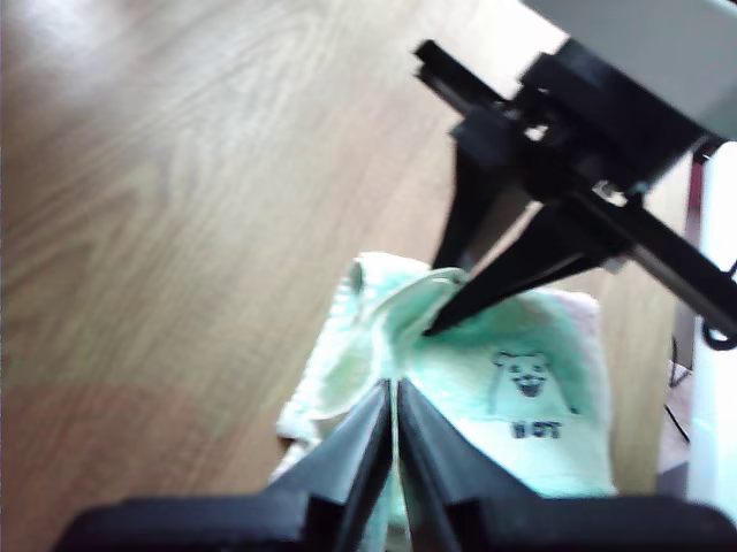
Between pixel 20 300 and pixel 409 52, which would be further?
pixel 409 52

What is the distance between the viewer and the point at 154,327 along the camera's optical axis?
22.1 centimetres

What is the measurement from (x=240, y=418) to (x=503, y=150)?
14.6cm

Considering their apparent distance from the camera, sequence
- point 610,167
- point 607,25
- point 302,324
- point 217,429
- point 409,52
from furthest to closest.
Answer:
point 409,52, point 302,324, point 217,429, point 610,167, point 607,25

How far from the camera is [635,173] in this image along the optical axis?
0.177m

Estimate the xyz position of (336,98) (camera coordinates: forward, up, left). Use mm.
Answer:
(322, 114, 24)

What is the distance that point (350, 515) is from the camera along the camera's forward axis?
0.252 feet

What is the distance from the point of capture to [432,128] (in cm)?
33.0

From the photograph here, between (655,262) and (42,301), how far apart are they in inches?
9.31

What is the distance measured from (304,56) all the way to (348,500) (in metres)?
0.314

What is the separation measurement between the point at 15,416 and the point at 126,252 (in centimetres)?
7.9

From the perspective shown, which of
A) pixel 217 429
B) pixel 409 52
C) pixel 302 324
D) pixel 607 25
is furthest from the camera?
pixel 409 52

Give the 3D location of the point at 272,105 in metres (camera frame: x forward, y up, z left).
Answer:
(0.306, 0.104, 0.061)

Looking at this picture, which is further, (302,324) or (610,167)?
(302,324)

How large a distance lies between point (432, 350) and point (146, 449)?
0.118 meters

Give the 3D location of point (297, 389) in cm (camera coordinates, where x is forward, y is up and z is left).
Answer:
(22.0, -4.5, 3.3)

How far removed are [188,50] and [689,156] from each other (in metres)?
0.348

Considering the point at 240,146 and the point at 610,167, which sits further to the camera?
the point at 240,146

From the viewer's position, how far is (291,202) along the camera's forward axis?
0.895ft

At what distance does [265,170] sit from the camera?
27.9 cm

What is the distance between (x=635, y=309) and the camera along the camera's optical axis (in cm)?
29.5

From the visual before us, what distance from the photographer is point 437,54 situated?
0.752 ft

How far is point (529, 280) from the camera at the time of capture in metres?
0.200
